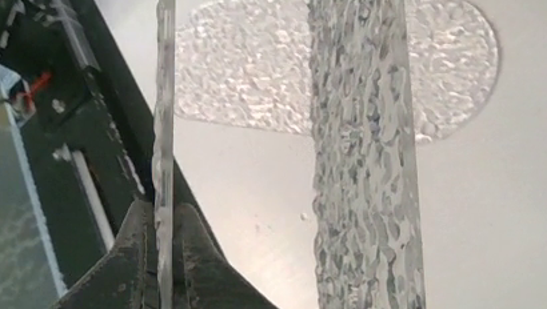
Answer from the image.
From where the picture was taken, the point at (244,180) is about 46 cm away.
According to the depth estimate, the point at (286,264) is 43 cm from the camera.
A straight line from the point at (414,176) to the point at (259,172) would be 33 cm long.
